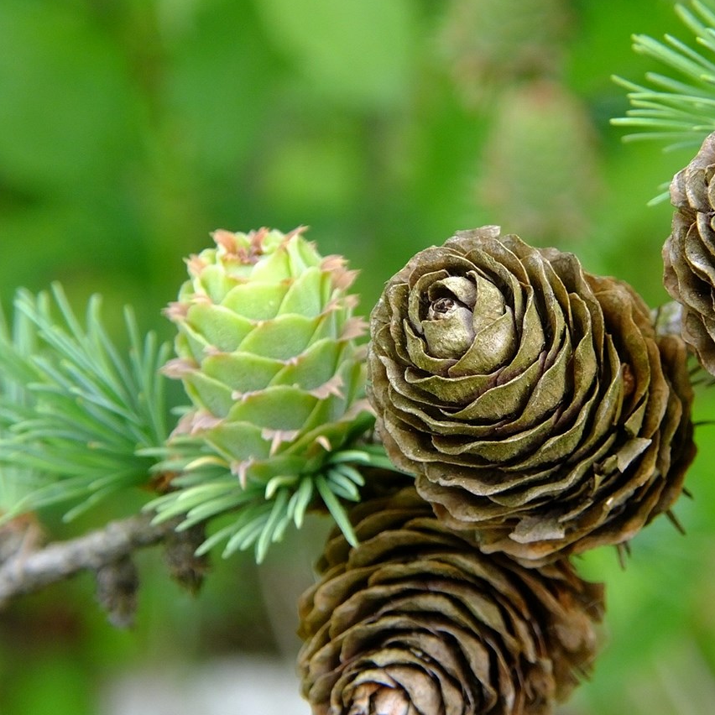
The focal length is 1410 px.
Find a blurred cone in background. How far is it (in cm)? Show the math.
Location: (541, 164)
Opposite edges: (535, 81), (547, 242)
Size in the image = √((547 - 535)² + (242 - 81)²) = 161 px
Real size ≈ 2.4 cm
Depth = focal length · real size / size in the image = 1410 · 2.4 / 161 = 21.0 cm
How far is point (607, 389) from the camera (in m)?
0.122
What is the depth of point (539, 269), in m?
0.121
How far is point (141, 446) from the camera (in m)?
0.148
